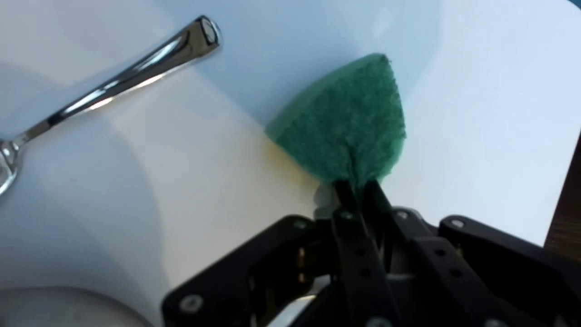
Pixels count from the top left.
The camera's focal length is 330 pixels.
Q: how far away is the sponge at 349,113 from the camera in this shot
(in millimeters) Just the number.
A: 167
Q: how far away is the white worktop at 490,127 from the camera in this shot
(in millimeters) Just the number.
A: 191
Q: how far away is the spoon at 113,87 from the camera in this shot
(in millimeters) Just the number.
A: 163
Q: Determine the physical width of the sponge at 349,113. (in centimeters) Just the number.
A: 6.4
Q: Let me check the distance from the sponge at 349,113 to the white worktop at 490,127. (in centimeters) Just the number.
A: 8.8
